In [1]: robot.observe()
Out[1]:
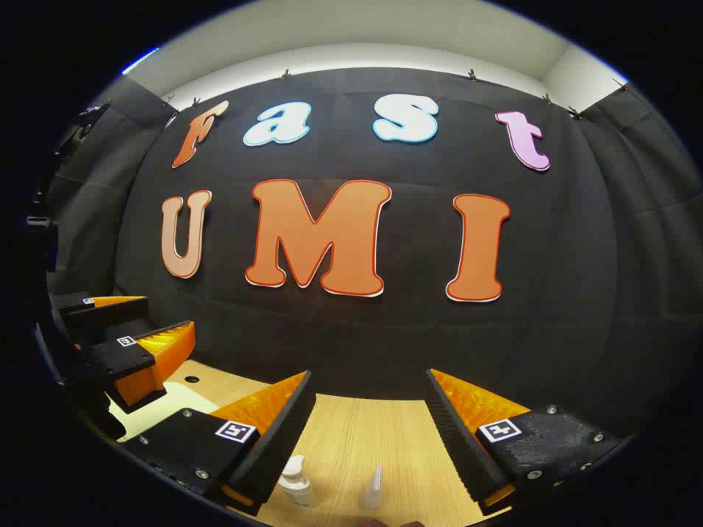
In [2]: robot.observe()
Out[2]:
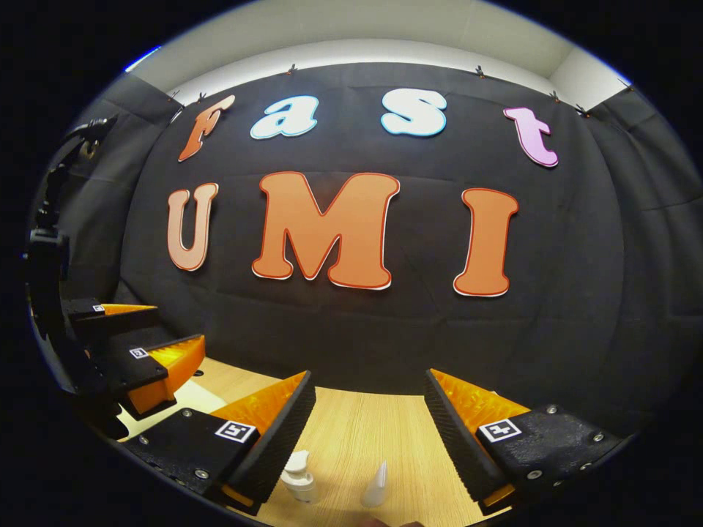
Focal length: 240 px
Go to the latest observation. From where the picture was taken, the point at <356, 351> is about 56.1 centimetres away.
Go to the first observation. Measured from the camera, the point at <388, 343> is 54.0 centimetres away.
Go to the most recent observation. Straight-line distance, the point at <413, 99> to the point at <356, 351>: 79.4 centimetres.
